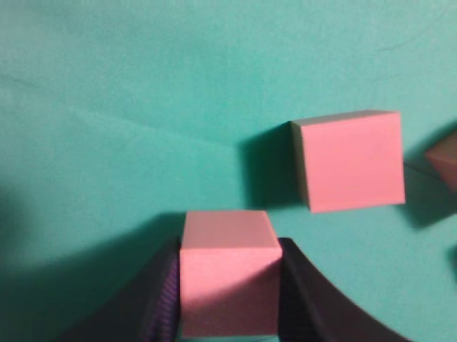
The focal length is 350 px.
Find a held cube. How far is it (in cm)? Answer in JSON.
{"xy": [228, 274], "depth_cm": 10.2}
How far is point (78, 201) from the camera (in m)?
0.153
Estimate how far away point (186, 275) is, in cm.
10.1
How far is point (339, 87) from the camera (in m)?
0.136
